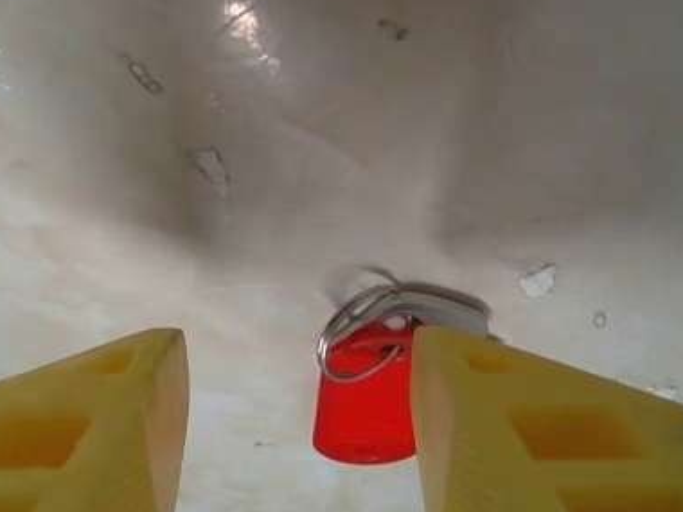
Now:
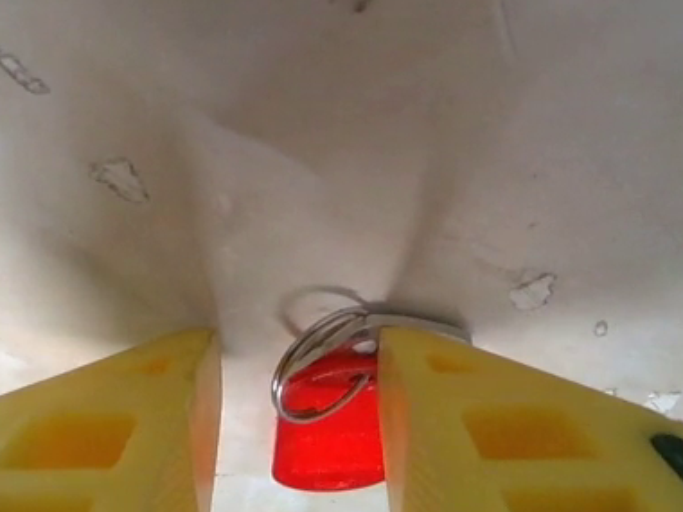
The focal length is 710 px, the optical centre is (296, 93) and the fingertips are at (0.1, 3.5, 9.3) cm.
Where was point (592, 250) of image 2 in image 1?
[588, 245]
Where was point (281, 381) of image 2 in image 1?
[323, 351]
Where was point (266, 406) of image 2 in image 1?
[310, 377]
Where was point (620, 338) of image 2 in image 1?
[618, 330]
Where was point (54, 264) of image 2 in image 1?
[150, 234]
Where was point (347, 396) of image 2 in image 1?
[378, 366]
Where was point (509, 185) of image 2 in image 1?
[516, 184]
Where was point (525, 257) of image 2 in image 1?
[532, 248]
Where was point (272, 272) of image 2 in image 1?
[321, 249]
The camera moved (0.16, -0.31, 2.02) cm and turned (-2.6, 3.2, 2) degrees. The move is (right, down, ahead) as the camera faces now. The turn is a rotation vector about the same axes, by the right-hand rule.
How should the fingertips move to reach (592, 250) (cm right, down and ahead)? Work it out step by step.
In image 1: (588, 245)
Lens distortion: small
Without the rotation = (588, 245) rotated by (2.6, -3.2, -2) degrees = (545, 200)
Disparity in y = 200 - 250 = -50 px
Pixels from centre = 200 - 93 = 107 px
Depth = (focal length · move down - pixels from centre · move ahead) / disparity = (710 · (-0.31) - 107 · 2.02) / (-50) = (-220.1 - 216.14) / (-50) = -436.24 / (-50) = 8.7 cm
Right of the camera = (x - centre x) · depth / focal length = (592 - 296) · 8.7 / 710 = 3.6 cm
Down from the camera = (y - centre y) · depth / focal length = (250 - 93) · 8.7 / 710 = 1.9 cm
From the fingertips = (right, down, depth) - fingertips = (3.6, 1.9, 8.7) - (0.1, 3.5, 9.3) = (3.5, -1.6, -0.6) cm
If I closed now, would that point be between the fingertips? maybe
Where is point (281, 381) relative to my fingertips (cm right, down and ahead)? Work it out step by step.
In image 1: (323, 351)
Lens distortion: small
Without the rotation = (323, 351) rotated by (2.6, -3.2, -2) degrees = (292, 314)
Disparity in y = 314 - 381 = -67 px
Pixels from centre = 314 - 93 = 221 px
Depth = (focal length · move down - pixels from centre · move ahead) / disparity = (710 · (-0.31) - 221 · 2.02) / (-67) = (-220.1 - 446.42) / (-67) = -666.52 / (-67) = 9.9 cm
Right of the camera = (x - centre x) · depth / focal length = (281 - 296) · 9.9 / 710 = -0.2 cm
Down from the camera = (y - centre y) · depth / focal length = (381 - 93) · 9.9 / 710 = 4.0 cm
From the fingertips = (right, down, depth) - fingertips = (-0.2, 4.0, 9.9) - (0.1, 3.5, 9.3) = (-0.3, 0.5, 0.6) cm
If I closed now, would that point be between the fingertips? yes
